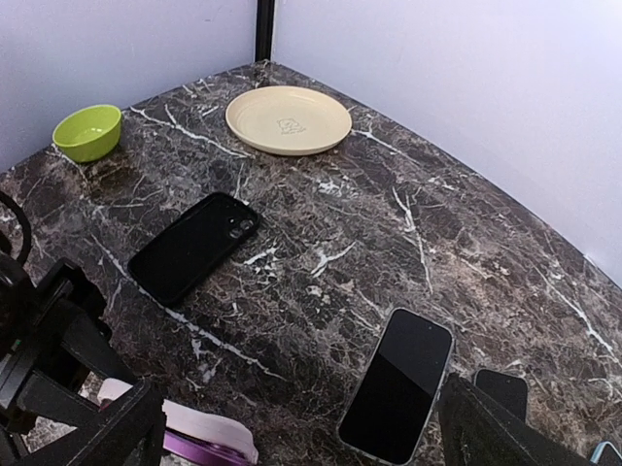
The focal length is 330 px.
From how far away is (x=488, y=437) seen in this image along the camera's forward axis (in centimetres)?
6.6

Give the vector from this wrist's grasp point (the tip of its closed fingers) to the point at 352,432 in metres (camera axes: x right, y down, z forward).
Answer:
(0.041, 0.113, 0.148)

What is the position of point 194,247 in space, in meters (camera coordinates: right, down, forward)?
(-0.117, 0.014, 0.352)

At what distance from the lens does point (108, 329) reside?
0.184 meters

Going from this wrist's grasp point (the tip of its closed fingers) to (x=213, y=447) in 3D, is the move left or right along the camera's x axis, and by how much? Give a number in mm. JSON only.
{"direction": "left", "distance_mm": 36}

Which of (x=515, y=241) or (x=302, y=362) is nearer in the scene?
(x=302, y=362)

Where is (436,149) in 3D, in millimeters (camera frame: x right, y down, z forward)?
(237, -149, 542)

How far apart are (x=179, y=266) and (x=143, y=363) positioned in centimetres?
10.9

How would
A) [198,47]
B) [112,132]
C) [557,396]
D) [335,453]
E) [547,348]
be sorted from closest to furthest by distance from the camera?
[335,453] → [557,396] → [547,348] → [112,132] → [198,47]

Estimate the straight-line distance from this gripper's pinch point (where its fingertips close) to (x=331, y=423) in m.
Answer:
0.196

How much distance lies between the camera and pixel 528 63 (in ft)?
1.247

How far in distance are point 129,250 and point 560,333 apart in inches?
21.13

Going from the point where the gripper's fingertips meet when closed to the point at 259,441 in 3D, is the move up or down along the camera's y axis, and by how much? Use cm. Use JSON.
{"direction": "down", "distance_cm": 11.9}

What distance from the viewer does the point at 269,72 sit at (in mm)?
669

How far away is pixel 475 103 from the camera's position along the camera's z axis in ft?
1.573

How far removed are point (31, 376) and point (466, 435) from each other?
0.586 feet

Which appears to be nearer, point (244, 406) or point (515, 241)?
point (244, 406)

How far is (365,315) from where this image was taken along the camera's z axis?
326 millimetres

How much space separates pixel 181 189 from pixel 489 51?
1.664 ft

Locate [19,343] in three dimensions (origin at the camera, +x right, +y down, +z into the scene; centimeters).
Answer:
(-13.7, 5.3, 11.5)

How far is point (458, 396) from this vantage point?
86 millimetres

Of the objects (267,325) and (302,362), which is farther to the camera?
(267,325)

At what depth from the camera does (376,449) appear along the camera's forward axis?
0.762 feet

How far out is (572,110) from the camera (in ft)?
1.193

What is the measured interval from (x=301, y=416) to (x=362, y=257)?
0.301 m

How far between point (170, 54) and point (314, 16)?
1.025 ft

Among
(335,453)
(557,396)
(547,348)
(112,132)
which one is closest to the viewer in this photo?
(335,453)
